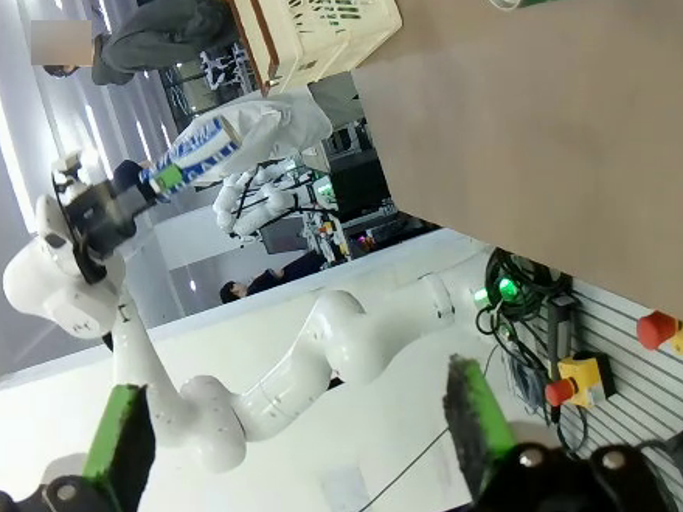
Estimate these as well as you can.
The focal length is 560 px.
**At what distance from the camera does pixel (539, 258) appear?**
2.1 feet

**Which has the lower depth value, pixel (292, 219) or pixel (6, 307)?**
pixel (6, 307)

**For this image, is the camera closer to pixel (275, 183) or not, when compared with pixel (663, 11)? Return a boolean.**
false

